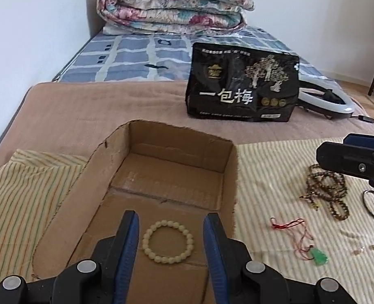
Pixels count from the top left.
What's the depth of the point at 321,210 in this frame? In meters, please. Roughly 0.341 m from the viewpoint.
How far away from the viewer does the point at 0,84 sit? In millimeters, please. It's 400 mm away.
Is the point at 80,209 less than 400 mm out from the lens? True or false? True.
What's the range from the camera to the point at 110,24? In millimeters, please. 1032 mm from the camera.
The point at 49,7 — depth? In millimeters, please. The point at 49,7 sits about 576 mm away.
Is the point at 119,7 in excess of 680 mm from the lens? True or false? True.
